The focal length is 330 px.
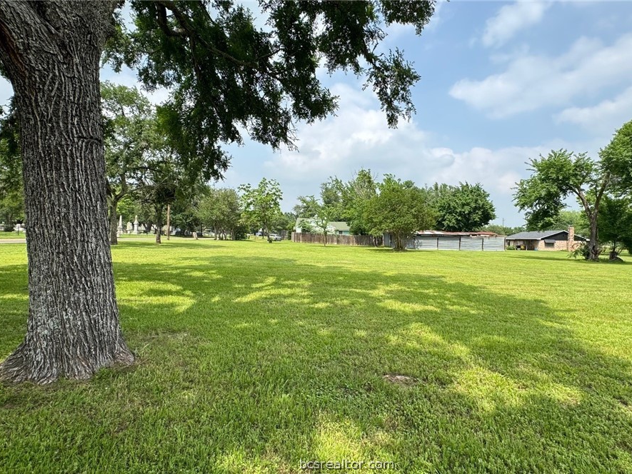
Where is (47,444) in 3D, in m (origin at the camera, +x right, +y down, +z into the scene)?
(-1.46, 1.14, 1.98)

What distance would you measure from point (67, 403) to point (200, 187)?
22203 mm

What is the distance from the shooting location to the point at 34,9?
8.48 ft

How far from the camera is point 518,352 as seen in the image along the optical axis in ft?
11.0

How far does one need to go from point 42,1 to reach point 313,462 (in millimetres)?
3628

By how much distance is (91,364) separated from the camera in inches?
114

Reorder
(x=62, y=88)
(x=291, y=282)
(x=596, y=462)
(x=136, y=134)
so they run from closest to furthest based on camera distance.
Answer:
(x=596, y=462), (x=62, y=88), (x=291, y=282), (x=136, y=134)

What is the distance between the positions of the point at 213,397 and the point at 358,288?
17.7 ft

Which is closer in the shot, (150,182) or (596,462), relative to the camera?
(596,462)

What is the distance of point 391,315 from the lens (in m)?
5.03

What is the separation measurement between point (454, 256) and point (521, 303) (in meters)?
17.9

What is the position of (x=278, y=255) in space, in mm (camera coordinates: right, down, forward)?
(-1941, 1039, 18207)

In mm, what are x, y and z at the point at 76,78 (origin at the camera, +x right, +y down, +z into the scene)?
(-1900, -1265, 2861)

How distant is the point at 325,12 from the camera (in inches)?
202

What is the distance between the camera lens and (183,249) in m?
22.3

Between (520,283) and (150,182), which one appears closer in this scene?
(520,283)

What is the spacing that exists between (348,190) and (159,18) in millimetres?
50974

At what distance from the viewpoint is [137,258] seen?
14.5 metres

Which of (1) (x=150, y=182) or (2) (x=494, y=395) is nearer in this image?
(2) (x=494, y=395)

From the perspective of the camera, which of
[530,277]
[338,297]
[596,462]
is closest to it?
[596,462]

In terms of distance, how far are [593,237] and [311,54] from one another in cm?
2321

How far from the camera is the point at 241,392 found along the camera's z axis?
2.52 metres

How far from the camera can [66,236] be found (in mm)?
2820
